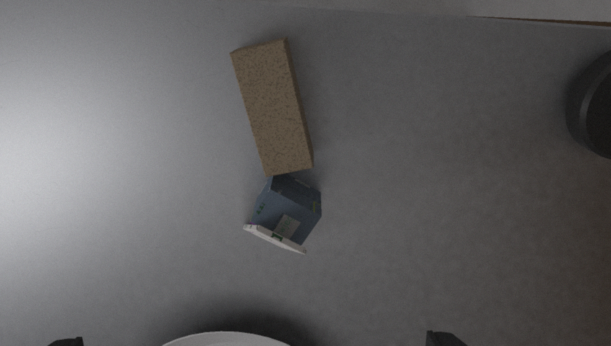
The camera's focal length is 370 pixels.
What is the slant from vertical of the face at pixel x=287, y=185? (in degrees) 0
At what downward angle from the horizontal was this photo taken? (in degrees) 66
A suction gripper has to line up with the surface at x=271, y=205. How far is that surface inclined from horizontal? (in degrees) 0
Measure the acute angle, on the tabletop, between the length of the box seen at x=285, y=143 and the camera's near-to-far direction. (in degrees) 15
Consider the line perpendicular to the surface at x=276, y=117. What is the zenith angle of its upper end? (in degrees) 0
